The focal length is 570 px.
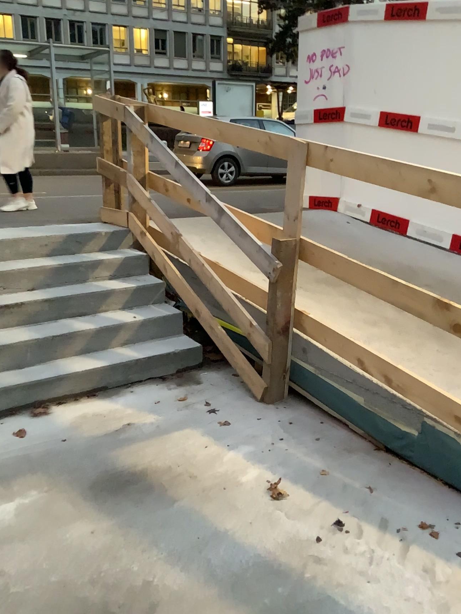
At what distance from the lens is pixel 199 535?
229 centimetres

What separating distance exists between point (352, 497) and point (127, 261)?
8.69ft

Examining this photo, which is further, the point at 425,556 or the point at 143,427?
the point at 143,427

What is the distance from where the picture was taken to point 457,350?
3.15 meters

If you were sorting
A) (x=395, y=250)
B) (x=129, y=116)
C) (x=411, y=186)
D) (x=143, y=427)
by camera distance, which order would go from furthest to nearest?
(x=395, y=250) → (x=129, y=116) → (x=143, y=427) → (x=411, y=186)

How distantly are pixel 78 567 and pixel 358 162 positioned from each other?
2.09 metres

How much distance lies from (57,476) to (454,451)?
1803 millimetres

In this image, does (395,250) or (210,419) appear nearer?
(210,419)

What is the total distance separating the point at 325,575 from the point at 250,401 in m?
1.44

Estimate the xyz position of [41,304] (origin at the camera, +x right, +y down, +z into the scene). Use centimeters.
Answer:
(-128, -2, 388)

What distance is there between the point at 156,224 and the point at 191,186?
696mm

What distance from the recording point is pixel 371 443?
2902 mm

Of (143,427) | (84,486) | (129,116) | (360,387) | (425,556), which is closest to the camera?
(425,556)

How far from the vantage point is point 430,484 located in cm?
258

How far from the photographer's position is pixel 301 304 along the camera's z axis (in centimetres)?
383

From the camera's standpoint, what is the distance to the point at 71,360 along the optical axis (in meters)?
3.61

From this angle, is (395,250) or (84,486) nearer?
(84,486)

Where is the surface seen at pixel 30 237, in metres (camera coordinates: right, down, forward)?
(-1.54, -0.54, 4.39)

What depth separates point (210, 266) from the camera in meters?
3.81

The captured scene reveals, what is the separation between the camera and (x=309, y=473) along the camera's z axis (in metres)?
2.69

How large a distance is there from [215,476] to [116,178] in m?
2.79

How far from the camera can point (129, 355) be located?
376 cm

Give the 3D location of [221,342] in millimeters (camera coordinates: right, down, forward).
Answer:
(-60, 227, 3707)
